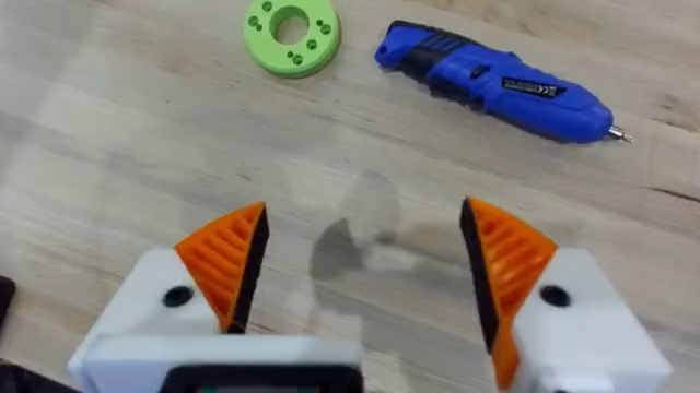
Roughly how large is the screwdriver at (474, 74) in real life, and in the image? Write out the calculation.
True size ≈ 22.9 cm
Edges: (382, 39), (624, 131)
Apparent size = sqrt((624 - 382)^2 + (131 - 39)^2) = 259 px
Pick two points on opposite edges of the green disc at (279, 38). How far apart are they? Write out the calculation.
True size ≈ 8.8 cm
Edges: (244, 38), (339, 38)
Apparent size = 339 - 244 = 95 px
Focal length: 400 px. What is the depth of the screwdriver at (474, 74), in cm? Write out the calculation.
Depth = focal length * true size / apparent size = 400 * 22.9 / 259 = 35.4 cm
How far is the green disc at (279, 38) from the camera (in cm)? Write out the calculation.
Depth = focal length * true size / apparent size = 400 * 8.8 / 95 = 37.1 cm
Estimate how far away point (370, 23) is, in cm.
38.4
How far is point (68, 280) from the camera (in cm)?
38.6
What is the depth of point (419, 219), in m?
0.36
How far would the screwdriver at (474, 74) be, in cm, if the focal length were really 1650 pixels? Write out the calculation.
Depth = focal length * true size / apparent size = 1650 * 22.9 / 259 = 145.9 cm
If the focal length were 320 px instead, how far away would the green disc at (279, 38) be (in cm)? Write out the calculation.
Depth = focal length * true size / apparent size = 320 * 8.8 / 95 = 29.6 cm
